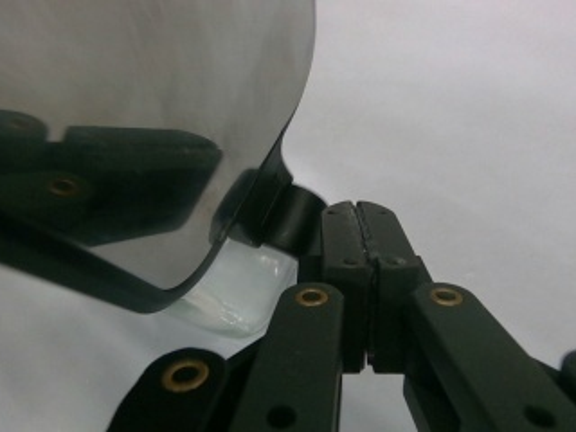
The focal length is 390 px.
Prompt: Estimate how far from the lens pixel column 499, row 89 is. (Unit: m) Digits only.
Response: 0.184

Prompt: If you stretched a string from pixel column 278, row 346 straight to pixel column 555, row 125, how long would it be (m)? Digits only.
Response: 0.175

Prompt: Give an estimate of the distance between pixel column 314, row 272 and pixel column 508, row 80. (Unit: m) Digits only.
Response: 0.165

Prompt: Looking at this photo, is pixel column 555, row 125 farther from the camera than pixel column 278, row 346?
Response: Yep

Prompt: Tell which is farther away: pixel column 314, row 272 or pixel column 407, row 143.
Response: pixel column 407, row 143

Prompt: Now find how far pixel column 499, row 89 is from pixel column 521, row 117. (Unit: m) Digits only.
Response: 0.020

